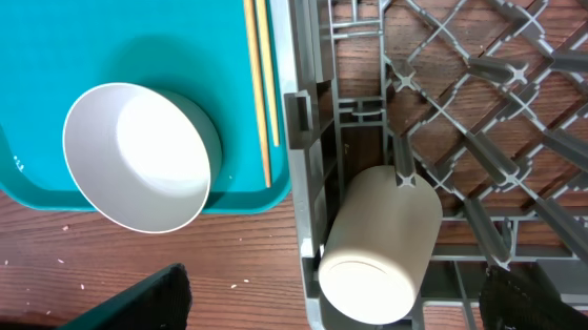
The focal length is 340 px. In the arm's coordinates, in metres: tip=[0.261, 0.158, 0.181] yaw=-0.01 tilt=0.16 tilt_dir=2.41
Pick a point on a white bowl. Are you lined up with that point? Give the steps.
White bowl: at (141, 140)
Where the gripper would land: (363, 129)
Gap right in the picture: about -0.193 m
Gap up in the picture: about -0.017 m
Picture right, in the arm's axes = (cos(yaw), sin(yaw)) = (cos(-0.01), sin(-0.01)) = (1.000, -0.010)
Picture up, in the arm's axes = (-sin(yaw), cos(yaw)) = (0.010, 1.000)
Move = gap right * picture right + gap up * picture up = -0.193 * (1.000, -0.010) + (-0.017) * (0.010, 1.000) = (-0.193, -0.015) m
Target = tip + move = (0.261, 0.158) + (-0.193, -0.015) = (0.068, 0.143) m
Length of the move = sqrt((-0.193)^2 + (-0.015)^2) = 0.194 m
Lined up (within 0.02 m)? 0.194 >= 0.02, so no
